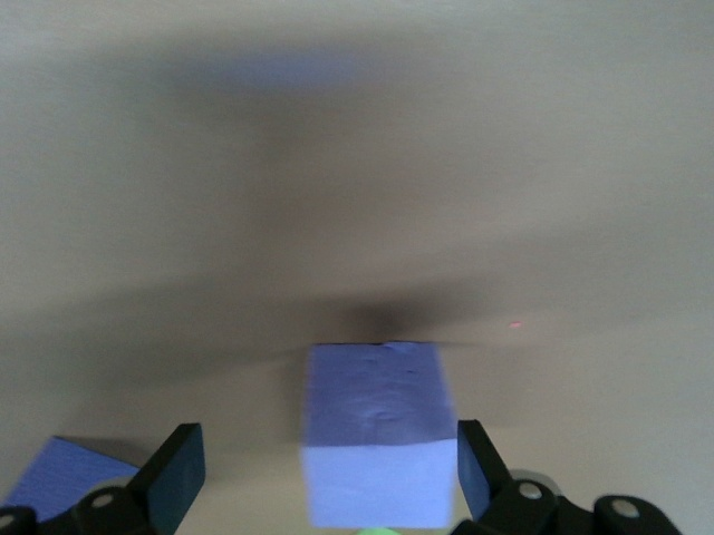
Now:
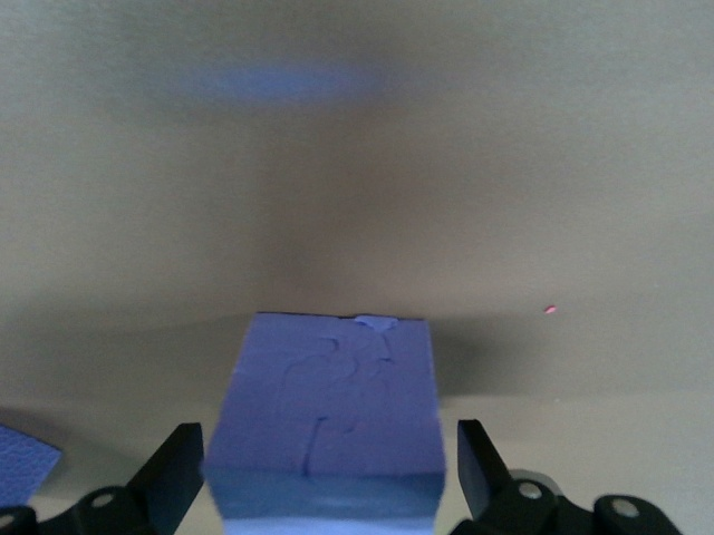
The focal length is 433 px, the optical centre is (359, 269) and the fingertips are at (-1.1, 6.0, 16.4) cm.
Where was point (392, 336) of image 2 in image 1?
[411, 355]
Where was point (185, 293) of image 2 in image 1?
[252, 336]
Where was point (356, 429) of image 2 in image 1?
[396, 416]
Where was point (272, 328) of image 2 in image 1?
[327, 354]
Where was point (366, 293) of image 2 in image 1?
[387, 327]
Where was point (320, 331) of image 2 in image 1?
[361, 355]
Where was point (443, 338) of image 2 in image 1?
[445, 355]
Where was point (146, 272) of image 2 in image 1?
[221, 323]
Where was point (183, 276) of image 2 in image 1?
[251, 324]
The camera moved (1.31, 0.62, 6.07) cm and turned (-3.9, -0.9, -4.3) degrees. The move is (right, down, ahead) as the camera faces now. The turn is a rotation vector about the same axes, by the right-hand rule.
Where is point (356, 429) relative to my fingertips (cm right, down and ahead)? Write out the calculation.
Same point in image 1: (396, 416)
Lens distortion: small
With the camera's turn undone = (396, 416) rotated by (3.9, 0.9, 4.3) degrees = (392, 387)
Disparity in y = 387 − 429 = -42 px
Pixels from centre = 387 − 269 = 118 px
Depth = (focal length × move down − pixels from centre × move ahead) ÷ disparity = (433 × 0.62 − 118 × 6.07) ÷ (-42) = (268.46 − 716.26) ÷ (-42) = -447.8 ÷ (-42) = 10.7 cm
Right of the camera = (x − centre x) × depth ÷ focal length = (356 − 359) × 10.7 ÷ 433 = -0.1 cm
Down from the camera = (y − centre y) × depth ÷ focal length = (429 − 269) × 10.7 ÷ 433 = 4.0 cm
Offset = (right, down, depth) − fingertips = (-0.1, 4.0, 10.7) − (-1.1, 6.0, 16.4) = (1.0, -2.0, -5.7) cm
If I closed now, would that point be between the fingertips? no
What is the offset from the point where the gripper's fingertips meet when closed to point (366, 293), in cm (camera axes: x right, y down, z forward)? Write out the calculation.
Same point in image 1: (387, 327)
Lens distortion: small
With the camera's turn undone = (387, 327) rotated by (3.9, 0.9, 4.3) degrees = (390, 299)
Disparity in x = 390 − 366 = 24 px
Pixels from centre = 390 − 359 = 31 px
Depth = (focal length × move right − pixels from centre × move ahead) ÷ disparity = (433 × 1.31 − 31 × 6.07) ÷ 24 = (567.23 − 188.17) ÷ 24 = 379.06 ÷ 24 = 15.8 cm
Right of the camera = (x − centre x) × depth ÷ focal length = (366 − 359) × 15.8 ÷ 433 = 0.3 cm
Down from the camera = (y − centre y) × depth ÷ focal length = (293 − 269) × 15.8 ÷ 433 = 0.9 cm
Offset = (right, down, depth) − fingertips = (0.3, 0.9, 15.8) − (-1.1, 6.0, 16.4) = (1.4, -5.1, -0.6) cm
If I closed now, would that point be between the fingertips? no
